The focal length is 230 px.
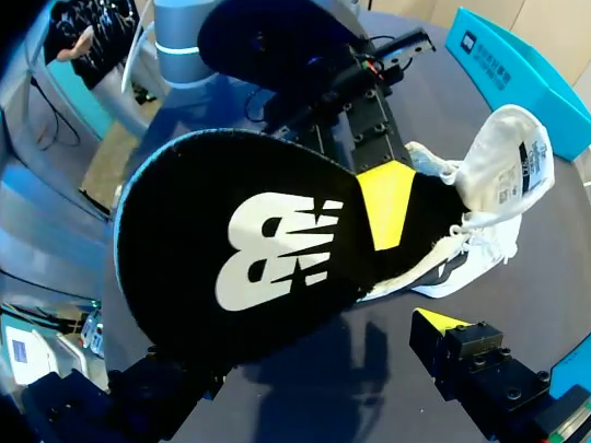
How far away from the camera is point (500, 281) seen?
18.4 cm

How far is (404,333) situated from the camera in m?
0.183

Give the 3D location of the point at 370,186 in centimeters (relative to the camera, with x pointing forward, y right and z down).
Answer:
(9.7, 3.3, -1.6)

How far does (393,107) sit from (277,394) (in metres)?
0.389

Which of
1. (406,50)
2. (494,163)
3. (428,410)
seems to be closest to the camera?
(406,50)

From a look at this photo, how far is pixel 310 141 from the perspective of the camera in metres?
0.133

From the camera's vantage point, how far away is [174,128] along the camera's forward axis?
1.030 ft

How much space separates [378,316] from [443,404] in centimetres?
13.4

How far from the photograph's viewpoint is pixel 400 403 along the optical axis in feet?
0.511

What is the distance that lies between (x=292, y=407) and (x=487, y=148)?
0.883 feet

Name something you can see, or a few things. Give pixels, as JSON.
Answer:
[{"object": "insole", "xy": [258, 256]}]

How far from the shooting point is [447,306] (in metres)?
0.186

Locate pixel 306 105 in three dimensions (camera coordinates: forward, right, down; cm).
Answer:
(12.4, 0.5, -6.8)

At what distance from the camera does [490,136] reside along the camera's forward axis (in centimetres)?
9.9

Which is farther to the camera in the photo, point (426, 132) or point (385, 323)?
point (426, 132)

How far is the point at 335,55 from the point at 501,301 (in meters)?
0.295

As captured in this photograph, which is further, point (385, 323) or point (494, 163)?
point (385, 323)

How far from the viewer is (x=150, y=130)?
0.324m
